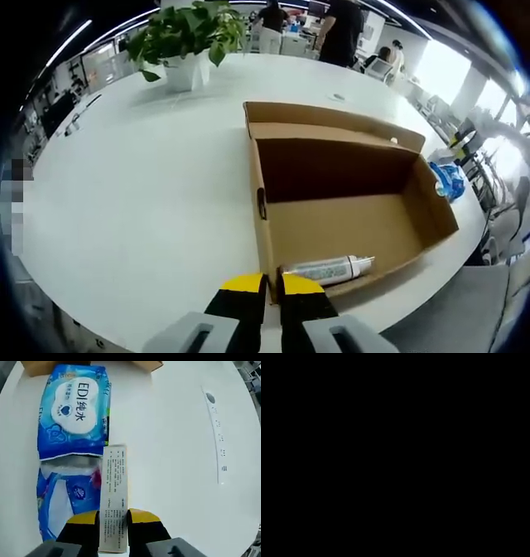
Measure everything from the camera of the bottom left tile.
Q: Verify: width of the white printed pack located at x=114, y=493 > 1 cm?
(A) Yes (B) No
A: (A)
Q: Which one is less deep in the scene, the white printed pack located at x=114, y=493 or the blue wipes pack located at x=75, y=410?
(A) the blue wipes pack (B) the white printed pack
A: (B)
